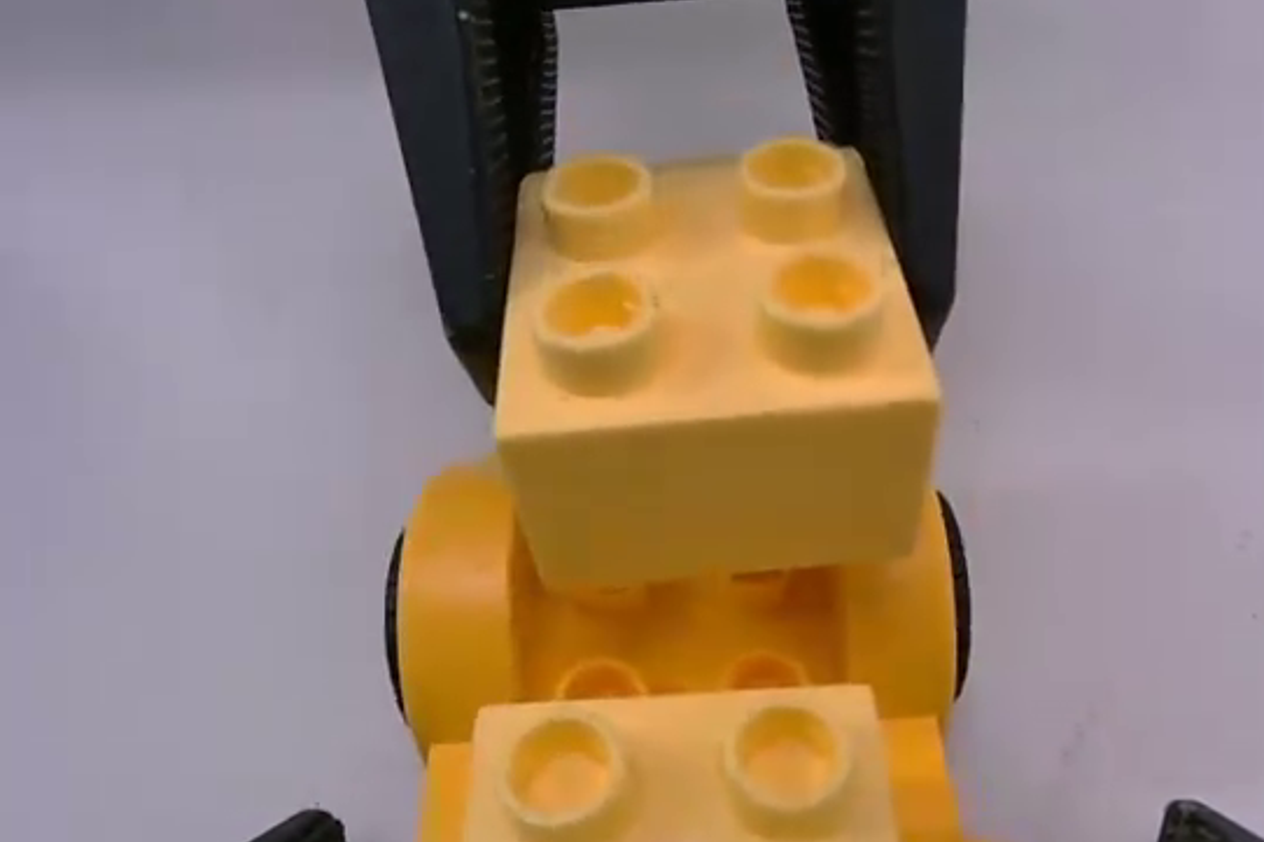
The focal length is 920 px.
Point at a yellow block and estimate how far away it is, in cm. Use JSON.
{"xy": [710, 483], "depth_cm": 7.0}
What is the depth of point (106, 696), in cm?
11.9
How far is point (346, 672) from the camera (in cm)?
12.1
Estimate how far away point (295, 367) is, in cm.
16.0
